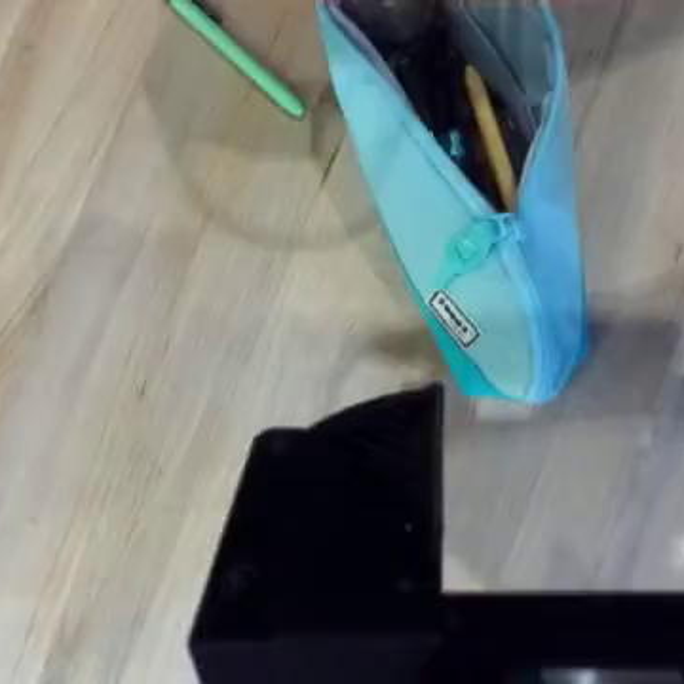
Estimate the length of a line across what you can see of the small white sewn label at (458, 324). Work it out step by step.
Real size: about 3.1 cm
Edges: (433, 296), (474, 341)
Size in pixels = sqrt((474 - 433)^2 + (341 - 296)^2) = 61 px
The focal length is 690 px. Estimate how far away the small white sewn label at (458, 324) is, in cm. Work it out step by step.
Depth = focal length * real size / size in pixels = 690 * 3.1 / 61 = 35.1 cm
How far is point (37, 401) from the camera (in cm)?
42.2
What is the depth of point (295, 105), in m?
0.417
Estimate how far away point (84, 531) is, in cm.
41.2
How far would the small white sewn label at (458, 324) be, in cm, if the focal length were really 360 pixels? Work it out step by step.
Depth = focal length * real size / size in pixels = 360 * 3.1 / 61 = 18.3 cm
